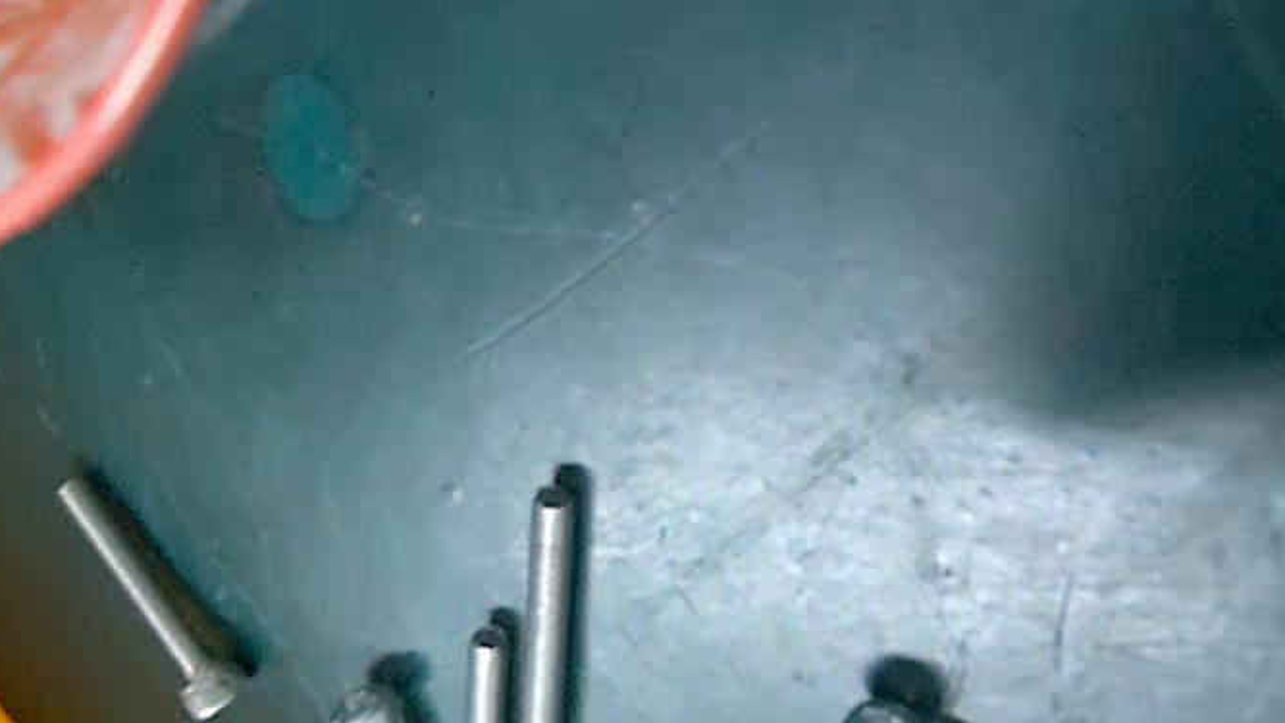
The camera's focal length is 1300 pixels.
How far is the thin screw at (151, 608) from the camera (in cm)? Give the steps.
Physical size ≈ 3.6 cm
Opposite edges: (59, 484), (224, 705)
Size in pixels = √((224 - 59)² + (705 - 484)²) = 276 px
Distance from the camera = focal length × physical size / size in pixels = 1300 × 3.6 / 276 = 17.0 cm
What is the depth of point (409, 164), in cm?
13.6
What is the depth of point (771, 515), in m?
0.137
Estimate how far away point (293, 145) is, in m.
0.141
